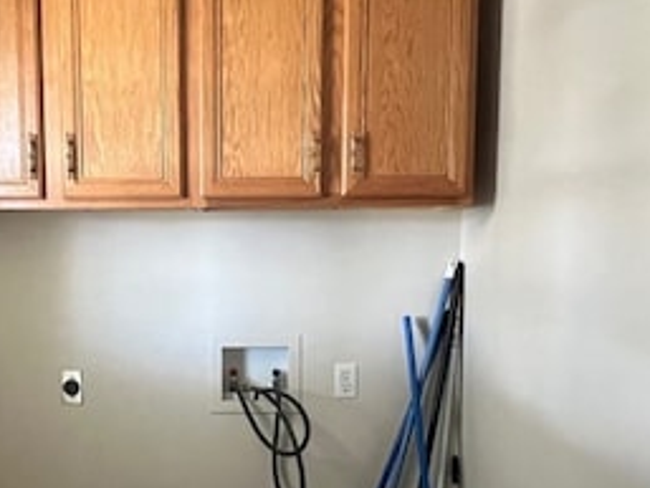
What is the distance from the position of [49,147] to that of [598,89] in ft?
4.62

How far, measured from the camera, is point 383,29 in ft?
6.45

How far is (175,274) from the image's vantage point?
7.25ft

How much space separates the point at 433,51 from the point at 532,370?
3.01ft

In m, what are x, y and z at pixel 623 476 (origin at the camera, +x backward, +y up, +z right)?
(-1.32, -0.44, 0.54)

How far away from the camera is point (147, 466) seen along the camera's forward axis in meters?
2.18

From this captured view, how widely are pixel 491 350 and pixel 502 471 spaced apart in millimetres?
341

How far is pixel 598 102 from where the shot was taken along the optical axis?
4.79 feet

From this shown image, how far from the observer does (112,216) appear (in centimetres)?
217

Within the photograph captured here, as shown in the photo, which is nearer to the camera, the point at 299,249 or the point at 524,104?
the point at 524,104

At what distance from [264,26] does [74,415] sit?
1.41 metres

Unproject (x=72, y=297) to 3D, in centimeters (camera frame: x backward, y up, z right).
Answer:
(-216, -18, -88)

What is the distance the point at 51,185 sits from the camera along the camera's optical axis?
187cm

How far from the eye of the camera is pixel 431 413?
228 centimetres

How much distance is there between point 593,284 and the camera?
146 cm

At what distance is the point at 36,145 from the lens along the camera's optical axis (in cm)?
186

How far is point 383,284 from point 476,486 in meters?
0.70

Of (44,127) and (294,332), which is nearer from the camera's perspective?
(44,127)

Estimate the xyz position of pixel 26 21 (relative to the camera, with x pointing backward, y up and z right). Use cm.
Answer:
(-185, 64, -87)

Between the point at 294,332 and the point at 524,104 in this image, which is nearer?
the point at 524,104

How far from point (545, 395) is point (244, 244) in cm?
106
